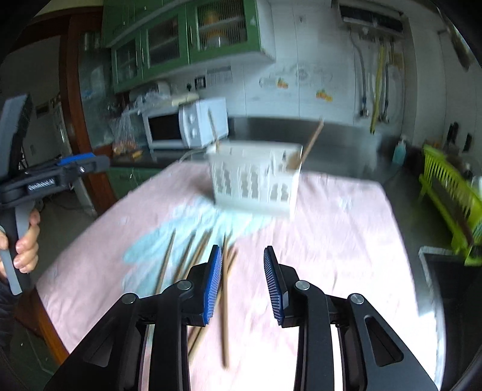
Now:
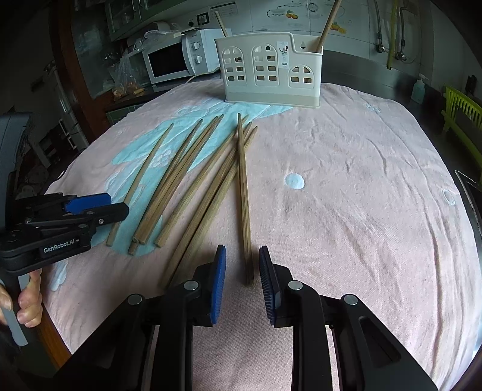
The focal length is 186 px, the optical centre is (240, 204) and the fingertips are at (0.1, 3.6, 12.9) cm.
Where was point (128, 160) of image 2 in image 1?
[137, 262]
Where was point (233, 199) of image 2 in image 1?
[219, 316]
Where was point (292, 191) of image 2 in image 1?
[257, 314]
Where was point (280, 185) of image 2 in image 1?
[250, 308]
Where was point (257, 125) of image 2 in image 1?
[238, 246]
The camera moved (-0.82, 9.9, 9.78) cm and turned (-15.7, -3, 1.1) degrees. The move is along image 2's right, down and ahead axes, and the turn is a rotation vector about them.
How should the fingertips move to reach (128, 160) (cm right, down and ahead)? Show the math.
Same point in image 1: (137, 262)
Lens distortion: too large to triangulate
Estimated depth ≈ 24.9 cm
Right of the camera ≈ -17.7 cm
Down from the camera ≈ -7.0 cm
Offset = (right, down, depth) − fingertips = (-17.7, -7.0, 24.9) − (0.1, 3.6, 12.9) = (-17.8, -10.6, 12.0) cm
Would closing now pinch that exact spot? no
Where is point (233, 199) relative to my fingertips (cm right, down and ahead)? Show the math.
Same point in image 1: (219, 316)
Lens distortion: too large to triangulate
Estimated depth ≈ 16.9 cm
Right of the camera = (x − centre x) × depth / focal length = (233 − 240) × 16.9 / 186 = -0.6 cm
Down from the camera = (y − centre y) × depth / focal length = (199 − 204) × 16.9 / 186 = -0.5 cm
Offset = (right, down, depth) − fingertips = (-0.6, -0.5, 16.9) − (0.1, 3.6, 12.9) = (-0.7, -4.1, 4.0) cm
Would closing now pinch that exact spot? no
